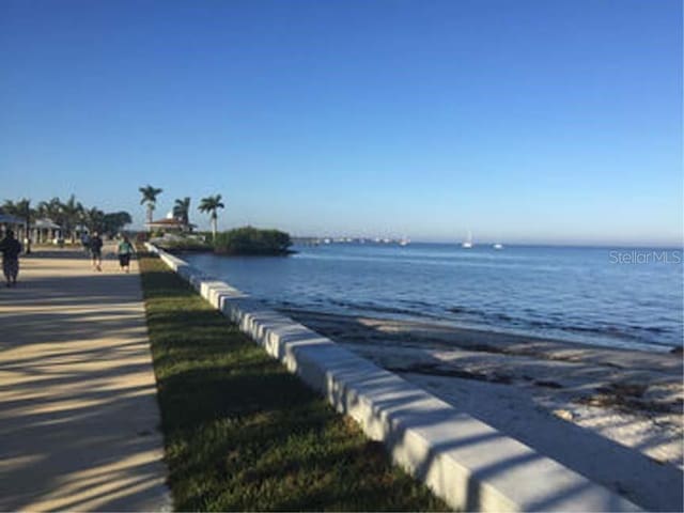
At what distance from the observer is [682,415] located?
871 cm

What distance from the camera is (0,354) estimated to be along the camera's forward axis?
27.1ft

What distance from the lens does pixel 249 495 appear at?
13.0 ft

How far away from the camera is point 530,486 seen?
3.59 m

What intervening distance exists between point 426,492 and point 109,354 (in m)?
5.62

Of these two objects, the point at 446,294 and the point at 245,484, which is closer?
the point at 245,484

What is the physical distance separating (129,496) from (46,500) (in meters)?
0.49

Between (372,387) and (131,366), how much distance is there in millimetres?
3430

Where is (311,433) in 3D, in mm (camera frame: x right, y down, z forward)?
(-243, 1411, 5168)

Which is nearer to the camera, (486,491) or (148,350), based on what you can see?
(486,491)

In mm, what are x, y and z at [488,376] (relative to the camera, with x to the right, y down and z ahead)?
(2394, 1959, 10555)

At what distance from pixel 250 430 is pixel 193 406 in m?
0.92

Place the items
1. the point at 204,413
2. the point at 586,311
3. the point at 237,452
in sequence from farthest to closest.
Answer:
the point at 586,311, the point at 204,413, the point at 237,452

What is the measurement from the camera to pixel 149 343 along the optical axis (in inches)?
364

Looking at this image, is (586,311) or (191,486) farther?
(586,311)

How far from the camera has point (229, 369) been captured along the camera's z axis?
24.7 feet

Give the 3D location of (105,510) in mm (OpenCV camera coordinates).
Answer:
(-1398, 1499, 3826)

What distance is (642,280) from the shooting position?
184 feet

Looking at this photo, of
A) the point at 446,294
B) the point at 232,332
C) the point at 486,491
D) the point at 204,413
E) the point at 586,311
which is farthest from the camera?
the point at 446,294

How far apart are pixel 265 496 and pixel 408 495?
0.89 metres

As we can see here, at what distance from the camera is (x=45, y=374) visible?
7172 millimetres

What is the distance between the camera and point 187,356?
824 centimetres

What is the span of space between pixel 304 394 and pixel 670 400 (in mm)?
6396
